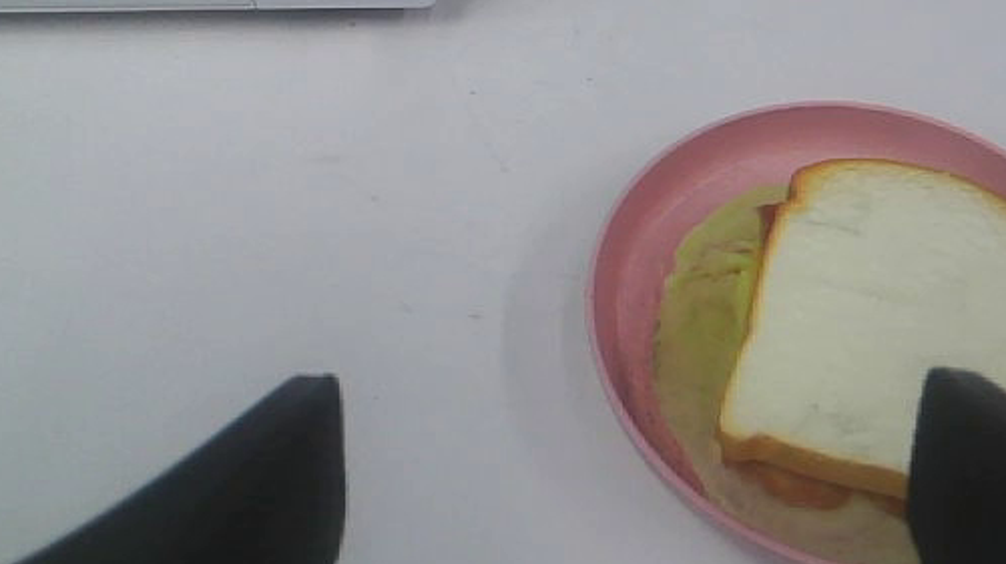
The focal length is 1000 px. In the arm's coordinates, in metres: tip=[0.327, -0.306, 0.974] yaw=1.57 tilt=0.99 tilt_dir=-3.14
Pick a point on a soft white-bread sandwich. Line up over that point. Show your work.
Soft white-bread sandwich: at (890, 324)
Where the gripper would land: below the image
Error right in the image ≈ 0.098 m
Error up in the image ≈ 0.121 m
Image right, in the arm's axes = (cos(yaw), sin(yaw)) = (cos(1.57), sin(1.57)) = (0.001, 1.000)
Image up, in the arm's axes = (-sin(yaw), cos(yaw)) = (-1.000, 0.001)
Move = error right × image right + error up × image up = 0.098 × (0.001, 1.000) + 0.121 × (-1.000, 0.001) = (-0.121, 0.098) m
Goal = tip + move = (0.327, -0.306) + (-0.121, 0.098) = (0.206, -0.208) m
Distance to move = √((-0.121)² + 0.098²) = 0.156 m
Lined up before the move (within 0.02 m)? 0.156 ≥ 0.02, so no
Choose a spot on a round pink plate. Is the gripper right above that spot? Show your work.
Round pink plate: at (613, 286)
Where the gripper would land: below the image
Error right in the image ≈ 0.001 m
Error up in the image ≈ 0.158 m
Image right, in the arm's axes = (cos(yaw), sin(yaw)) = (cos(1.57), sin(1.57)) = (0.001, 1.000)
Image up, in the arm's axes = (-sin(yaw), cos(yaw)) = (-1.000, 0.001)
Move = error right × image right + error up × image up = 0.001 × (0.001, 1.000) + 0.158 × (-1.000, 0.001) = (-0.158, 0.001) m
Goal = tip + move = (0.327, -0.306) + (-0.158, 0.001) = (0.169, -0.305) m
Distance to move = √((-0.158)² + 0.001²) = 0.158 m
Lined up (within 0.02 m)? 0.158 ≥ 0.02, so no
